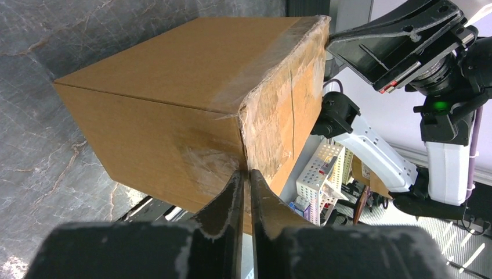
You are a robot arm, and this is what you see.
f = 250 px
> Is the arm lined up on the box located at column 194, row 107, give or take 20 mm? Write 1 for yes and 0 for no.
0
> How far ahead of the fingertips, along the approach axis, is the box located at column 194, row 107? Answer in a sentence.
The forward offset of the box located at column 194, row 107 from the gripper's fingertips along the tool axis is 18 mm.
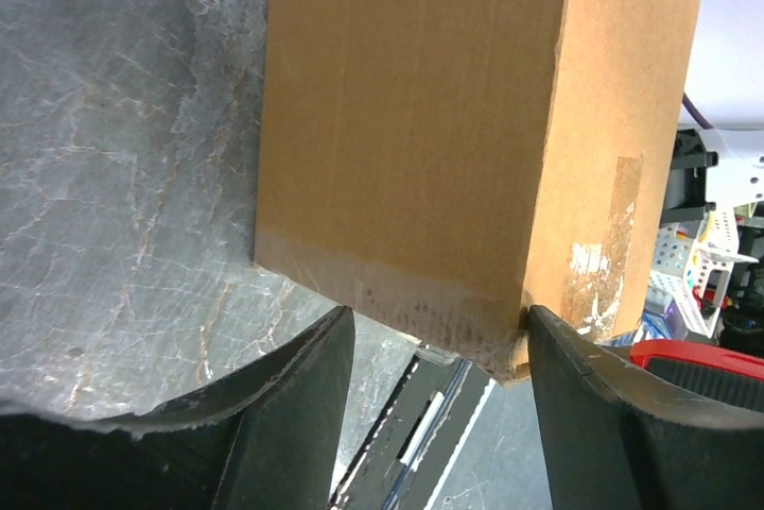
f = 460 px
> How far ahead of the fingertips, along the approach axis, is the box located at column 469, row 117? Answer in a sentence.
The forward offset of the box located at column 469, row 117 from the gripper's fingertips along the tool axis is 54 mm.
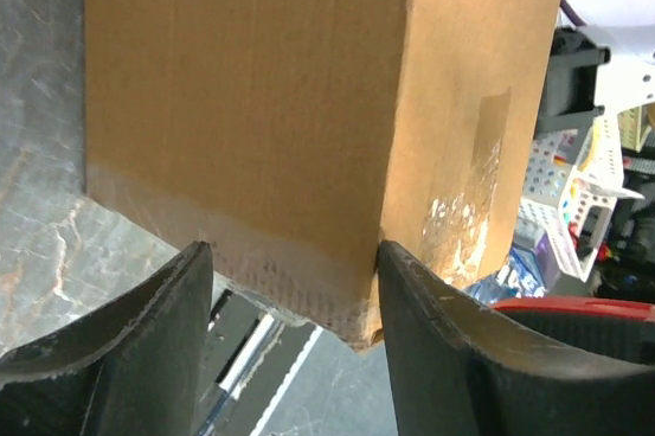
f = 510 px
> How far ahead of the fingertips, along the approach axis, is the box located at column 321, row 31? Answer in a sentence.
The forward offset of the box located at column 321, row 31 from the gripper's fingertips along the tool axis is 50 mm.
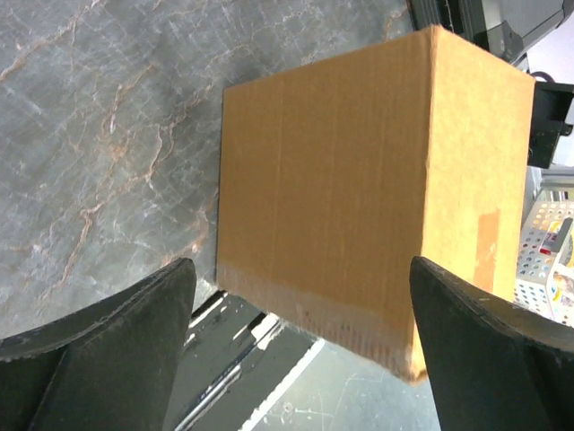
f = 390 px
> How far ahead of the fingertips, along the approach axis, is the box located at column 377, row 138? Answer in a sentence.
The forward offset of the box located at column 377, row 138 from the gripper's fingertips along the tool axis is 69 mm.
